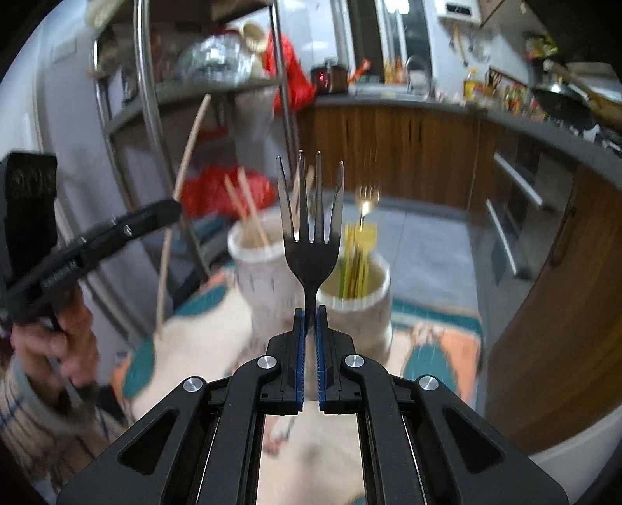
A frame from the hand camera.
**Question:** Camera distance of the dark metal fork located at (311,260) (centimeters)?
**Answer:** Approximately 12.4 centimeters.

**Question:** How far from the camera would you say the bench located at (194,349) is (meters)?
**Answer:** Estimated at 0.295 meters.

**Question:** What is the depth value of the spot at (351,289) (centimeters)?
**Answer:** Roughly 23.9 centimeters.

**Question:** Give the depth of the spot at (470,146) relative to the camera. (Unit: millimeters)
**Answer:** I'd estimate 1094 millimeters.

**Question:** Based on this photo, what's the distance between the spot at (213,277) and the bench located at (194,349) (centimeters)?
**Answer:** Estimated: 15.9 centimeters.

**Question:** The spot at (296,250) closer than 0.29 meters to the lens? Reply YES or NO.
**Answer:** YES

